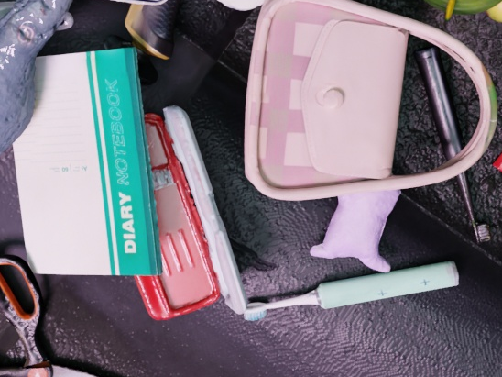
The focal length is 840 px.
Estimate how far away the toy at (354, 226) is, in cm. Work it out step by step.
Edges: (310, 254), (399, 190)
Real size parallel to the image plane: about 11.0 cm
Size in the image = sqrt((399 - 310)^2 + (254 - 190)^2) = 110 px
Depth = focal length * real size / size in the image = 840 * 11.0 / 110 = 84.0 cm
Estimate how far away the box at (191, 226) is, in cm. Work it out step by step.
Edges: (146, 114), (202, 307)
Real size parallel to the image plane: about 18.9 cm
Size in the image = sqrt((202 - 146)^2 + (307 - 114)^2) = 201 px
Depth = focal length * real size / size in the image = 840 * 18.9 / 201 = 79.0 cm
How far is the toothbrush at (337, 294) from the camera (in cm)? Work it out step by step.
Edges: (244, 310), (459, 272)
Real size parallel to the image plane: about 22.2 cm
Size in the image = sqrt((459 - 244)^2 + (310 - 272)^2) = 218 px
Depth = focal length * real size / size in the image = 840 * 22.2 / 218 = 85.5 cm
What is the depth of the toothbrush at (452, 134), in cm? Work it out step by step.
Edges: (424, 48), (479, 242)
Real size parallel to the image plane: about 20.6 cm
Size in the image = sqrt((479 - 424)^2 + (242 - 48)^2) = 202 px
Depth = focal length * real size / size in the image = 840 * 20.6 / 202 = 85.7 cm
